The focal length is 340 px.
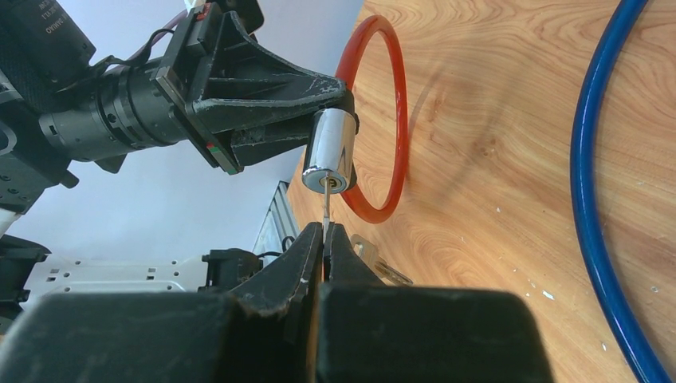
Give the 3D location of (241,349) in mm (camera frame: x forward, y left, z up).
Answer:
(40, 11, -19)

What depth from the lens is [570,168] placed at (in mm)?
215

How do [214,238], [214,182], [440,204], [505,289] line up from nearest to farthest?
[505,289] → [440,204] → [214,182] → [214,238]

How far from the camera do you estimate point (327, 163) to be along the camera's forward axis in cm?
16.1

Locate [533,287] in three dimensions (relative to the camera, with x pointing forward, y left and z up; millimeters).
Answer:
(226, -133, -65)

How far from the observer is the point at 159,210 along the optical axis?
71.6 cm

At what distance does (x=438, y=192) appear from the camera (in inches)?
12.82

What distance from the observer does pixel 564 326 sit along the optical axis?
204mm

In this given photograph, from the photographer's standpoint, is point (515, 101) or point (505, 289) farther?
point (515, 101)

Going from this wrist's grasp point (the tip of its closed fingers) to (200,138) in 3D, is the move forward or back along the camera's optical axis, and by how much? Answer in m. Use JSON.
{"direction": "forward", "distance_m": 0.051}

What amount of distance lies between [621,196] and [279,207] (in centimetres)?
60.6

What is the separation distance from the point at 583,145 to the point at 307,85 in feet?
0.568

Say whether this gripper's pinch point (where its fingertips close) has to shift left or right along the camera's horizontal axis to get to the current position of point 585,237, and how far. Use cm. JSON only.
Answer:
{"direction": "right", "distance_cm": 15.2}

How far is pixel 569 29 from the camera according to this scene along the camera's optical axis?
245mm

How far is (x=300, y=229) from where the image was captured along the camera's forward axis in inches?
23.86

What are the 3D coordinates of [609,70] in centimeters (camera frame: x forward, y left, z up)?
(21.1, -17.2, 7.4)

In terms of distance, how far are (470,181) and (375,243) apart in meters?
0.143

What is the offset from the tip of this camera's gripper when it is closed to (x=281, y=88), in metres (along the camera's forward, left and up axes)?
(0.042, 0.024, 0.075)

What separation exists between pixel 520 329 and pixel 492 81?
0.311 meters

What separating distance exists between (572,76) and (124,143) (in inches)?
12.23

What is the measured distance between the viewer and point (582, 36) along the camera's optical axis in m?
0.236

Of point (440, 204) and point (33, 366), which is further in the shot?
point (440, 204)

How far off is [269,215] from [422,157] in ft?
1.621

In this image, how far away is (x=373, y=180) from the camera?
1.420 ft

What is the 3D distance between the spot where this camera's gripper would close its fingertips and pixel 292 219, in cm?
50.8

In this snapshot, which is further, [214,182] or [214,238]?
[214,238]

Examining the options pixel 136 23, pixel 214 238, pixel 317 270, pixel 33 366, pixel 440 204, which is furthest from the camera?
pixel 214 238
